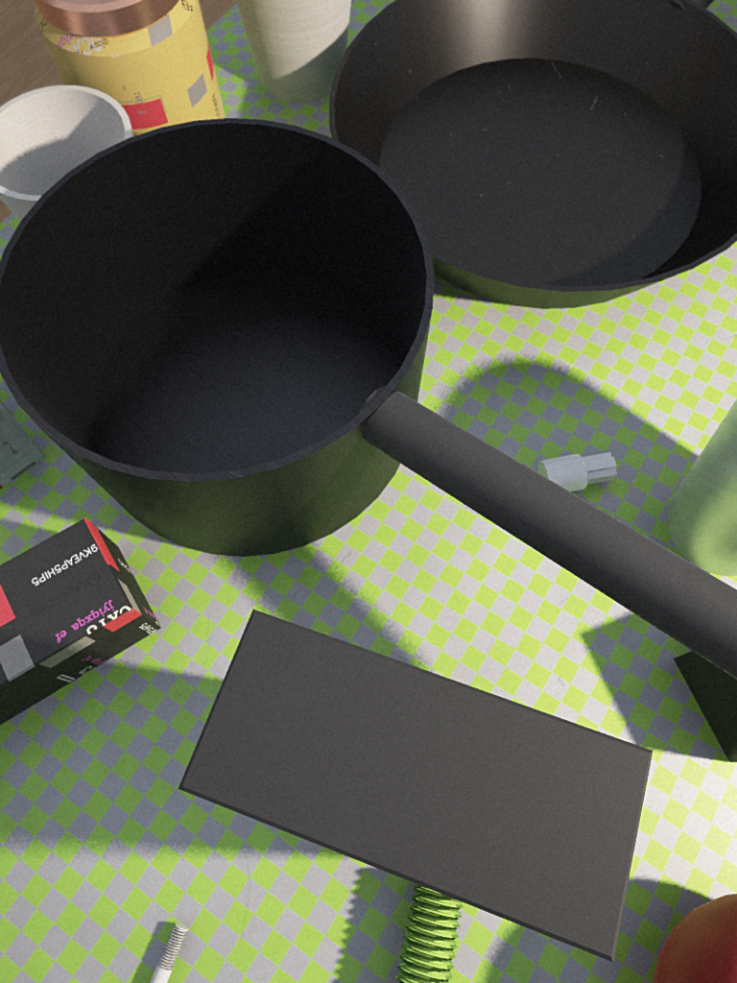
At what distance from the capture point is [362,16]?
0.468m

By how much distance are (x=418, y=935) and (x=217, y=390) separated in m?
0.253

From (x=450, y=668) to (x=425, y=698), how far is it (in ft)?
0.557

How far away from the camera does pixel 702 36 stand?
1.319 ft

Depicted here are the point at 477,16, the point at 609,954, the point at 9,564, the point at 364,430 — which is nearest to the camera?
the point at 609,954

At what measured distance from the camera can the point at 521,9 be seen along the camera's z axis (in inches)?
16.90

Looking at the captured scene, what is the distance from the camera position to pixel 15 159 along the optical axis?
1.122ft

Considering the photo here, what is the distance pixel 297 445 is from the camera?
0.344 metres

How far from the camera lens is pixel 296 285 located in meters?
0.380

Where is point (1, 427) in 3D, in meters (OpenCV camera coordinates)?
(-0.163, -0.028, 0.312)

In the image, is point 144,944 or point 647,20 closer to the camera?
point 144,944

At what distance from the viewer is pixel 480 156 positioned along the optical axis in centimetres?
41.4

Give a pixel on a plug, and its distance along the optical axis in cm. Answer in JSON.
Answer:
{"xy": [579, 470], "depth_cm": 32.6}

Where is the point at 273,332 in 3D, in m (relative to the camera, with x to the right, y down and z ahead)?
(-0.050, -0.083, 0.369)

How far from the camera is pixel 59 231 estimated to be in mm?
299

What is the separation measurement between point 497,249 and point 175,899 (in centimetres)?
34.7

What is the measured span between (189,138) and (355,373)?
0.129m

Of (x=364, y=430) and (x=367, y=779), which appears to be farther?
(x=364, y=430)

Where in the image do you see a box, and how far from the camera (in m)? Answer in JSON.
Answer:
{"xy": [426, 779], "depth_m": 0.137}
